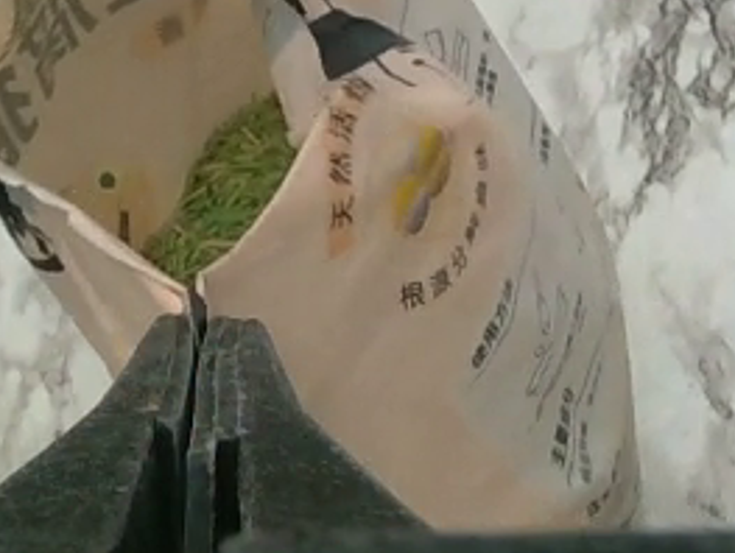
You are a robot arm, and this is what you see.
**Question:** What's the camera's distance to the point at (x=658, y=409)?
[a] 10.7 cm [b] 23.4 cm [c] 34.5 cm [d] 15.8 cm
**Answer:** c

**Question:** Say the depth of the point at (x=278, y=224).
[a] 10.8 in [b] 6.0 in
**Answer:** b

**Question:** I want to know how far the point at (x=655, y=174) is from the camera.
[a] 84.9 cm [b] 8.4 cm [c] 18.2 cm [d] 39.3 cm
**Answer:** d

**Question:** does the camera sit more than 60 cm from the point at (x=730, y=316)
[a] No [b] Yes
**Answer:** a

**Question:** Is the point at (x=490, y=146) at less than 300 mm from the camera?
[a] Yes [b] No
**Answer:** a

